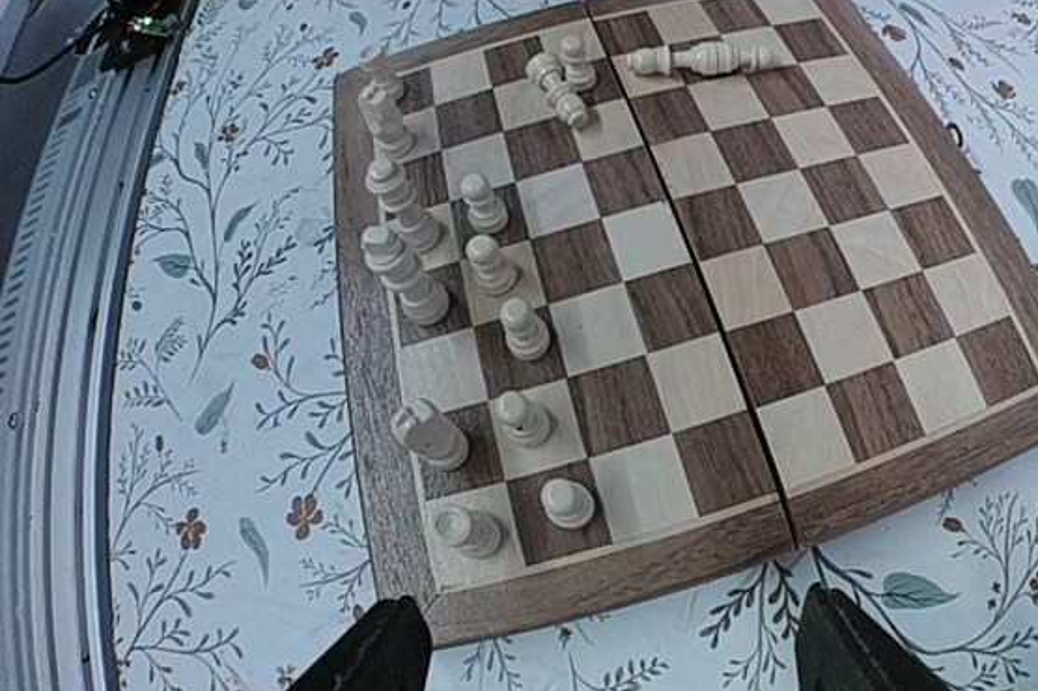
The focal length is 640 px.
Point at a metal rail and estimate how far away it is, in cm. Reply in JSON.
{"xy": [64, 284], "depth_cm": 30.2}
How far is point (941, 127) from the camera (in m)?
0.27
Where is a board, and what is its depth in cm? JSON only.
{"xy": [794, 307], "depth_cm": 23.1}
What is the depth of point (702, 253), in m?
0.24
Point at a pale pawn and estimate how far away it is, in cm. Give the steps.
Position in the image: (420, 428)
Endpoints: (414, 454), (445, 419)
Size in the image = √((445 - 414)² + (454 - 419)²) = 47 px
Actual size ≈ 1.5 cm
Depth = focal length × actual size / size in the image = 640 × 1.5 / 47 = 20.4 cm
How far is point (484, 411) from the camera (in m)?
0.22
